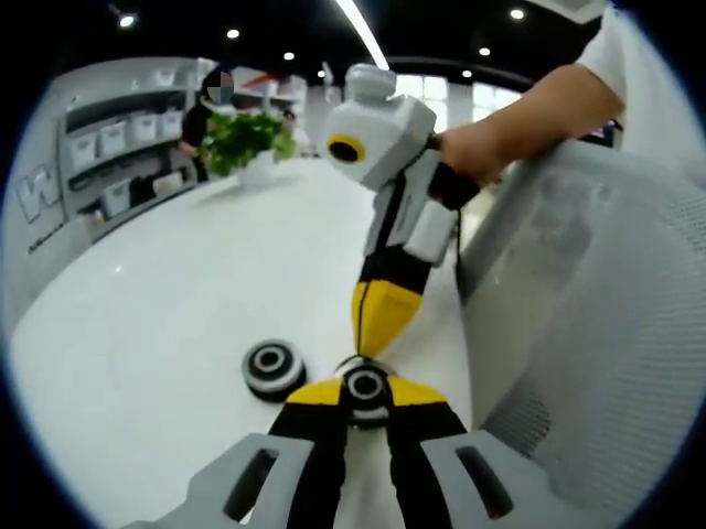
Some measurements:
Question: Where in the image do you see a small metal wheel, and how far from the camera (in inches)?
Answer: x=364, y=384, 4.9 in

